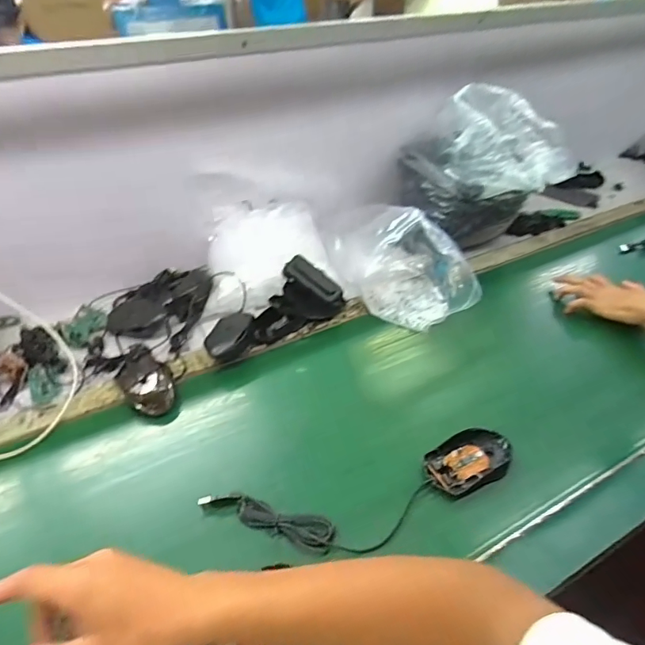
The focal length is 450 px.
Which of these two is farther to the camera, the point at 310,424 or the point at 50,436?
the point at 310,424

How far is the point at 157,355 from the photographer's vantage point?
70.1 centimetres

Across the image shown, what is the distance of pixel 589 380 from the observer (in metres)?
0.69

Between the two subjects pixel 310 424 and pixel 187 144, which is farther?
pixel 187 144

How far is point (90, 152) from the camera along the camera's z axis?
3.425 ft

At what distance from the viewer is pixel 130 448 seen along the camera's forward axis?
0.58 metres

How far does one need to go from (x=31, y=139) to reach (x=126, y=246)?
0.964 feet

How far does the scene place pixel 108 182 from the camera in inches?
42.34

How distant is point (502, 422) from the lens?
0.81 m

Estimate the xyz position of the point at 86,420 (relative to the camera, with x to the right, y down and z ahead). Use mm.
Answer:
(-318, 132, 612)

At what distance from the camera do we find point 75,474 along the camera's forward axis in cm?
54.5

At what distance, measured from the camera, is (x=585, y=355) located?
0.69 meters

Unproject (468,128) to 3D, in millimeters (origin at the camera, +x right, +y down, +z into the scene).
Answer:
(258, -343, 802)

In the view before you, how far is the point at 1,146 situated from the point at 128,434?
0.69 meters

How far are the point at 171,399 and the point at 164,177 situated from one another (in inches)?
30.20

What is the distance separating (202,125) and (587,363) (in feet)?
3.42

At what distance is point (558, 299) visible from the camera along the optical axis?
31.63 inches

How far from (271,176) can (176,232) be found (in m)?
0.32

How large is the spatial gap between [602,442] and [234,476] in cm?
56.8

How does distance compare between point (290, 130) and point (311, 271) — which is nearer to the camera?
point (311, 271)

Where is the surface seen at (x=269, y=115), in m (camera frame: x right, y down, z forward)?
(-0.143, -0.564, 1.234)

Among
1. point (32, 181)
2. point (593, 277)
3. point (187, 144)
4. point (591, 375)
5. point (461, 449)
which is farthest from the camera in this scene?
point (187, 144)

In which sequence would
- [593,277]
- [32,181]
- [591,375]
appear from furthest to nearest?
[32,181], [593,277], [591,375]
